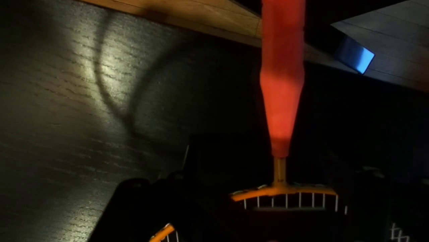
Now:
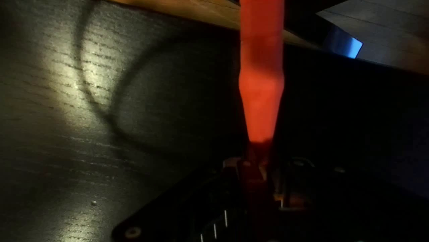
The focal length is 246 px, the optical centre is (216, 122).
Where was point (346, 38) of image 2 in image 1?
[356, 48]
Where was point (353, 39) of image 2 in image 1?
[365, 50]
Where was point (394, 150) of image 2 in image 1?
[410, 168]
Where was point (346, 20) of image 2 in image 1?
[359, 30]
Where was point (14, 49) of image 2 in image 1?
[62, 60]
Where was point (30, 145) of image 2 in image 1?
[69, 148]
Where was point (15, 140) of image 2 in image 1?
[55, 143]
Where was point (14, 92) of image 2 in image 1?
[59, 100]
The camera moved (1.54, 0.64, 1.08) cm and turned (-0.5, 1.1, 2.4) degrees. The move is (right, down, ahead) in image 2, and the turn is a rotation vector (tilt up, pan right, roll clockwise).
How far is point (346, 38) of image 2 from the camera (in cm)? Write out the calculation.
In image 1: (356, 48)
Lens distortion: small
Corrected for the turn = (356, 48) rotated by (0.5, -1.1, -2.4) degrees = (347, 41)
Shift in y = 41 - 38 = 3 px, too small to triangulate
Depth by eye ≈ 79.2 cm
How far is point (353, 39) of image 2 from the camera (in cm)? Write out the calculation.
In image 1: (365, 50)
Lens distortion: small
Corrected for the turn = (365, 50) rotated by (0.5, -1.1, -2.4) degrees = (356, 42)
Shift in x = 356 - 353 = 3 px, too small to triangulate
Depth by eye ≈ 80.4 cm
